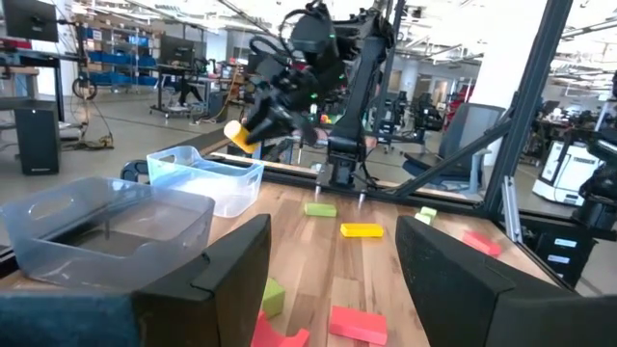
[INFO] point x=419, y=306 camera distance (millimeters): 91
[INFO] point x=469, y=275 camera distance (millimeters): 68
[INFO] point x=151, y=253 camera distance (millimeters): 308
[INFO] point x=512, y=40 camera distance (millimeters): 3457
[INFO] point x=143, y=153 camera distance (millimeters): 3675
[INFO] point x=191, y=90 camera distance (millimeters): 5298
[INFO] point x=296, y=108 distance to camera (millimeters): 502
